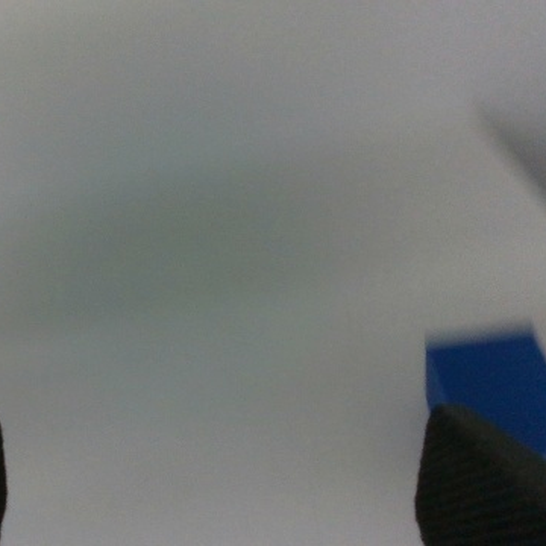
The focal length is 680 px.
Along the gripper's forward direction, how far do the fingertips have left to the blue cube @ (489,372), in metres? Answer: 0.172 m from the fingertips.
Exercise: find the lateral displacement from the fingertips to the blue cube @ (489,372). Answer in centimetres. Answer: 13.2 cm right, approximately.
